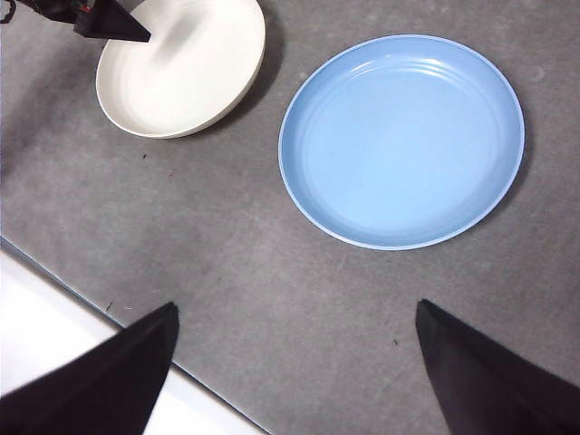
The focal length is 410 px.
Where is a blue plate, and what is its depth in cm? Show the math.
Location: (402, 140)
Edges: (278, 142), (524, 142)
Size in pixels = 524 − 278 = 246 px
Physical size ≈ 20.0 cm
Distance from the camera = focal length × physical size / size in pixels = 410 × 20.0 / 246 = 33.3 cm
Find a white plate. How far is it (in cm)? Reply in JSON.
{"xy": [180, 68], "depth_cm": 45.6}
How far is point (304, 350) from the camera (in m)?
0.332
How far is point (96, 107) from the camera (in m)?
0.483
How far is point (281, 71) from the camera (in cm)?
42.8
